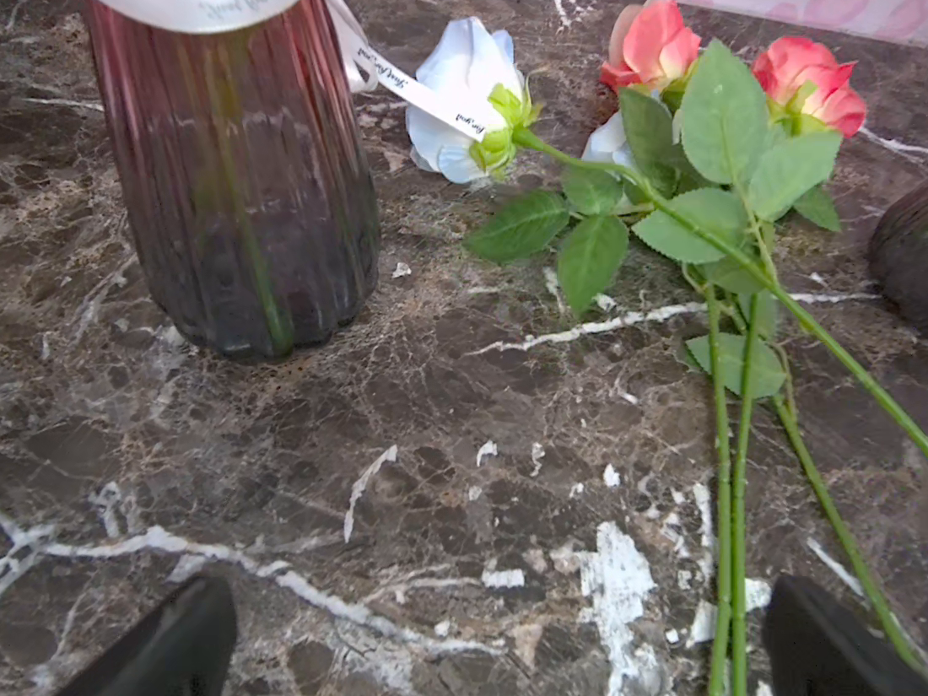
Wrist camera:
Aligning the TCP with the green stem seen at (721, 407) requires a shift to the right.
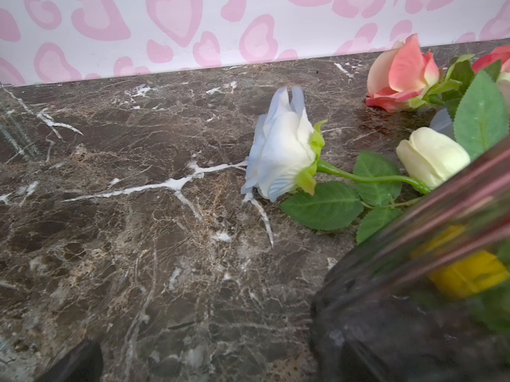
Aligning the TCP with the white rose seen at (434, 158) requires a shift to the right.
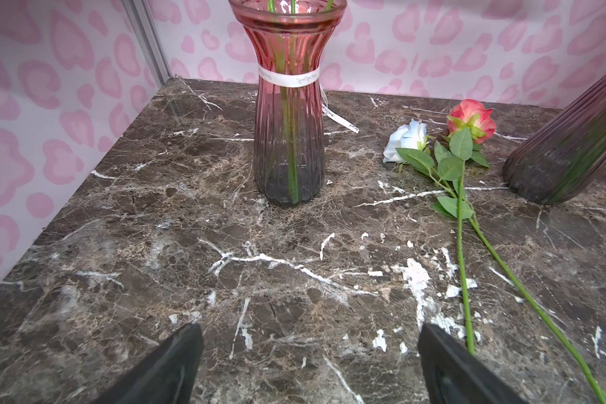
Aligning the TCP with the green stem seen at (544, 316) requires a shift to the right.
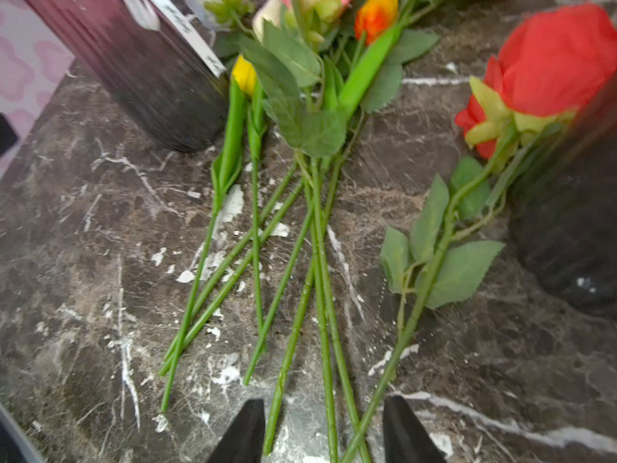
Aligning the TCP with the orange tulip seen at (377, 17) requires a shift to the right.
